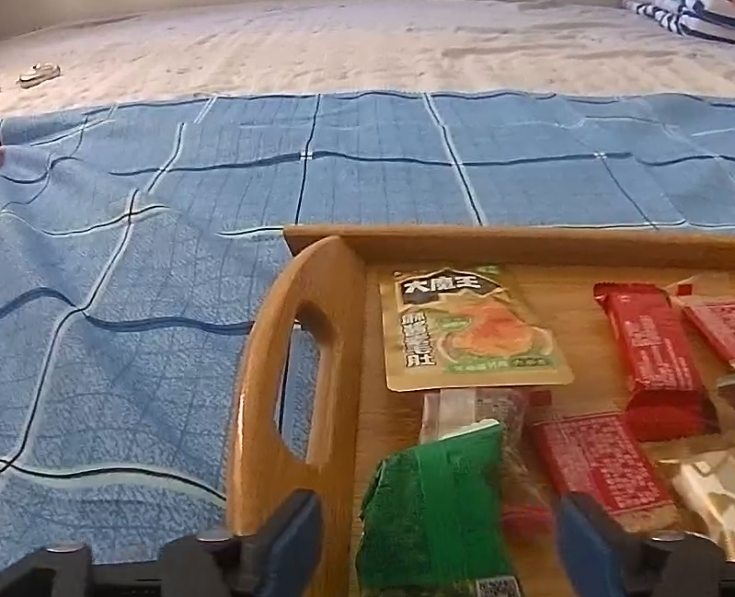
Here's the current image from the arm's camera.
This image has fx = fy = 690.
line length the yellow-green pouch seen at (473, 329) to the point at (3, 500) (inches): 7.6
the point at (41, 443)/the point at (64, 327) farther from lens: point at (64, 327)
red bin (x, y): Red bin not found
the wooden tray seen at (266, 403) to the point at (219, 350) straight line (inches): 3.4
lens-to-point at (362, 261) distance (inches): 13.5
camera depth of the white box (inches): Not found
